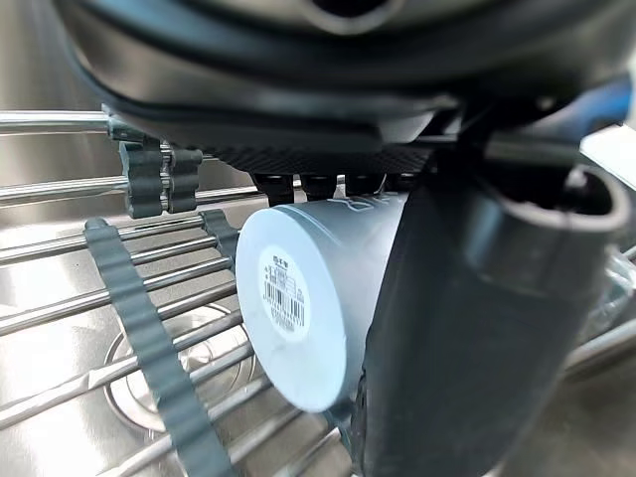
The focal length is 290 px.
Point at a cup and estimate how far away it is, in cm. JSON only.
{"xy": [312, 258], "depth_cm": 8.2}
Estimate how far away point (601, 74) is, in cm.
4.0
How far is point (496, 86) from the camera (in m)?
0.041
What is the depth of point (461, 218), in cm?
4.5
